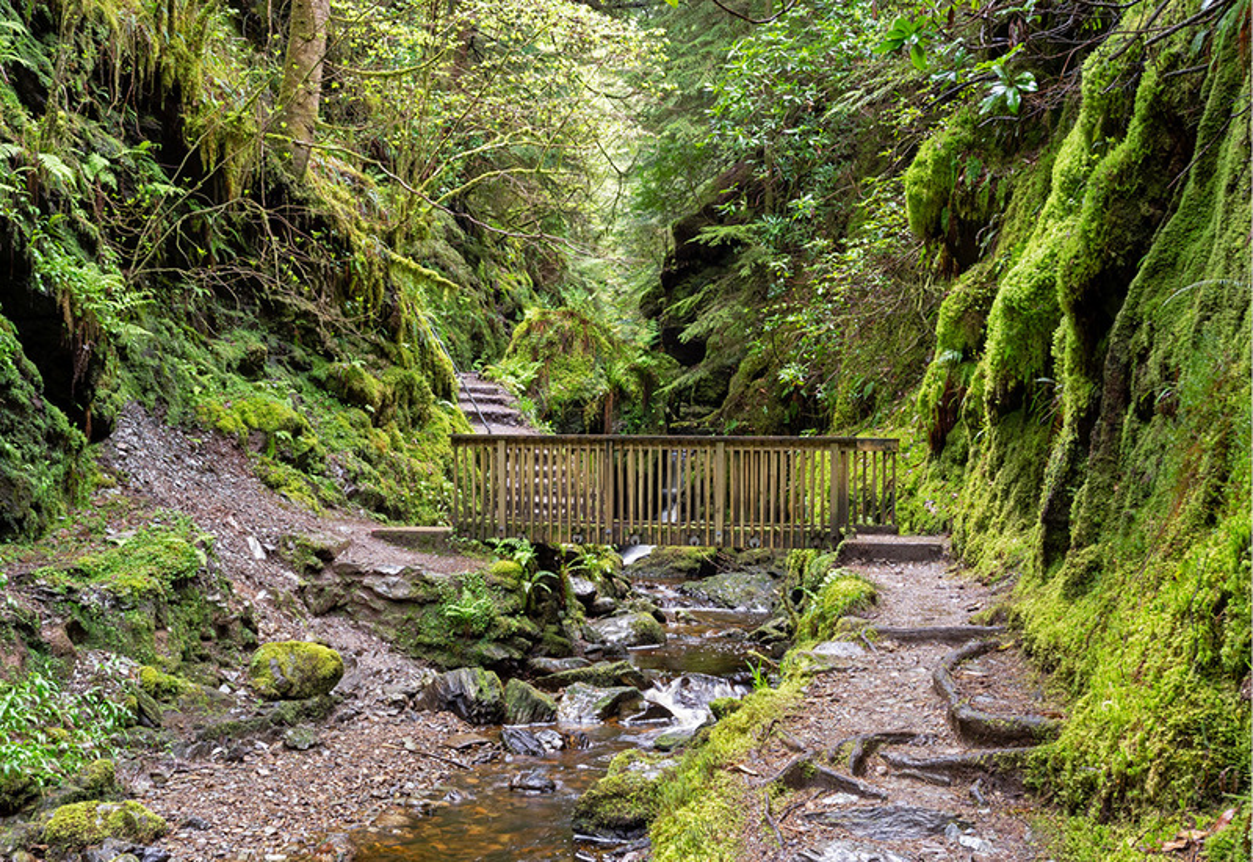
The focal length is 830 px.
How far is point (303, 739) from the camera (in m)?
7.184
